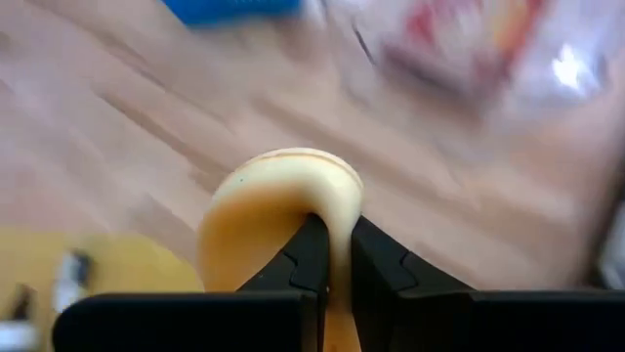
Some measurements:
[request] Measure point (35, 281) to point (567, 159), straight line. I need it in mm.
[reply] 441 mm.
[request] Measure point (149, 33) to point (439, 114), straight line. I need it in mm.
[reply] 315 mm.
[request] Measure point (392, 155) to point (97, 279), straight line. I need it in mm.
[reply] 259 mm.
[request] Please report the distance between the lens and point (270, 168). I need it in mm.
[reply] 102 mm.
